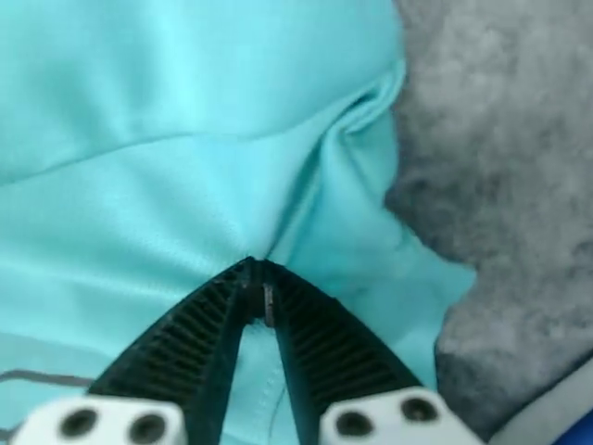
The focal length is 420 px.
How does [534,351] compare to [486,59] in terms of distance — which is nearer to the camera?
[486,59]

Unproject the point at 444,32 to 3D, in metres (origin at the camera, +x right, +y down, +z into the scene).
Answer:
(0.026, -0.031, 0.072)

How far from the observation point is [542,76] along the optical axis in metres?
0.07

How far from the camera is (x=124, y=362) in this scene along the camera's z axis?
0.09 metres

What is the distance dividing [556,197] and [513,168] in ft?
0.04

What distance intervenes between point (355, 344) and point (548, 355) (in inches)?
2.56

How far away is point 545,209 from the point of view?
0.09 meters

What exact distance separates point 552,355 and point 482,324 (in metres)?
0.03

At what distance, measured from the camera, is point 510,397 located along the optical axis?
134mm

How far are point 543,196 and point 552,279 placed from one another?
26 mm

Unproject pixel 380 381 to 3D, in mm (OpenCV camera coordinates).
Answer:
(18, 33, 86)

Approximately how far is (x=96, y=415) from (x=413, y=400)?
0.188ft

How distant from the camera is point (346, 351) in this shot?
0.09 m

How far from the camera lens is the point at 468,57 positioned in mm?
73

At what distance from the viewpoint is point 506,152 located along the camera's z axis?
83 mm

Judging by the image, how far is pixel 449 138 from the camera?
0.08m

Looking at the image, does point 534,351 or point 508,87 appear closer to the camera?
point 508,87

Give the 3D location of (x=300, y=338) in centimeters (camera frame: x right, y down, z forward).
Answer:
(0.2, 2.8, 9.7)

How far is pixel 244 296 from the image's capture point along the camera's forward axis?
0.12 meters

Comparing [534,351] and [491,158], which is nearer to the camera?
[491,158]
